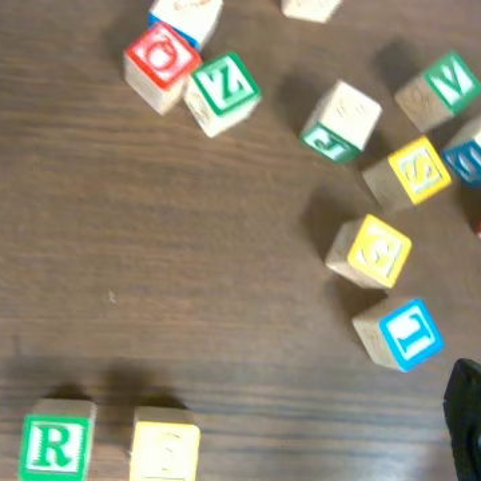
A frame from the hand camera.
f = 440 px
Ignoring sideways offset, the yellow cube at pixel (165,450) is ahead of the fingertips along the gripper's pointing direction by 7.3cm.
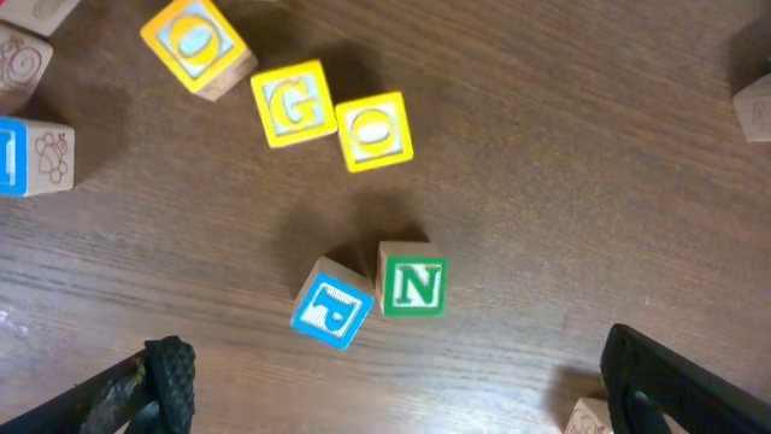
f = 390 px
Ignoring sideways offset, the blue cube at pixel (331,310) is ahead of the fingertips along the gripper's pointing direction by 7.6cm.
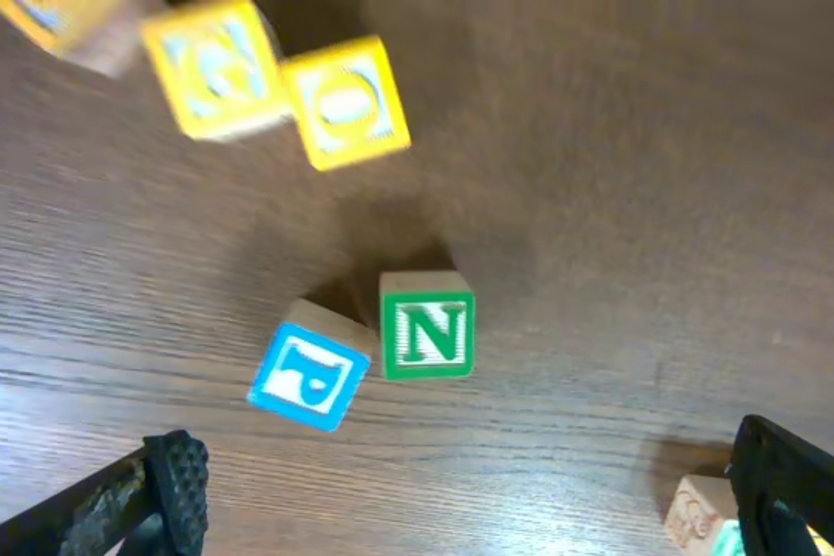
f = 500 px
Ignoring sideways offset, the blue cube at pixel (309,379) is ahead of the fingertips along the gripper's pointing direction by 6.1cm.
